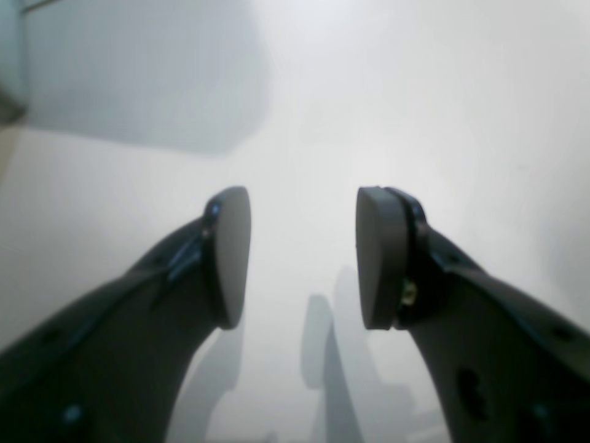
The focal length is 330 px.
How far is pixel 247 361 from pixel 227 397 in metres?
0.02

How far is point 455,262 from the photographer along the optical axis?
0.08 meters

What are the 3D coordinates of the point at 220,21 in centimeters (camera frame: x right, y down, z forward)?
(-5.5, -14.9, 25.1)

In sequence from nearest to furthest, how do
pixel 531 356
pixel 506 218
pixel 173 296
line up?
pixel 531 356 → pixel 173 296 → pixel 506 218

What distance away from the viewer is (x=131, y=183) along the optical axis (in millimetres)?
231

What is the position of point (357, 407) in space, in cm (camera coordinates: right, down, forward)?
(3.4, 9.9, 17.4)

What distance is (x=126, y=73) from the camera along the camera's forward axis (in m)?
0.25

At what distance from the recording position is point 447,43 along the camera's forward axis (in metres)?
0.22

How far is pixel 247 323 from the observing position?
19.6 centimetres

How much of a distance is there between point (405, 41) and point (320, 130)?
0.09m

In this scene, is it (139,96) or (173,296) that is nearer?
(173,296)

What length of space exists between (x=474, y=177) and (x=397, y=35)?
0.11 metres

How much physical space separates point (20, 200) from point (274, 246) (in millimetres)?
186

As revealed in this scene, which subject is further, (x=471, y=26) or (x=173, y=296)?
(x=471, y=26)

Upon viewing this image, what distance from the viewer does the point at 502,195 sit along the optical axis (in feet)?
0.61

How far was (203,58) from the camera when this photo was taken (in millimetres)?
246

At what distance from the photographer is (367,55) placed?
0.22 meters

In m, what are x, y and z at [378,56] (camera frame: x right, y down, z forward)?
(0.057, -0.110, 0.222)

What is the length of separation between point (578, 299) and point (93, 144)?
0.32 m

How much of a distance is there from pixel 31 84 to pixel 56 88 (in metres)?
0.02

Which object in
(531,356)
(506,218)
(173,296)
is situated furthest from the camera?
(506,218)

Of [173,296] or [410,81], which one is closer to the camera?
[173,296]

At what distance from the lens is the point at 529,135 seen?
7.57 inches
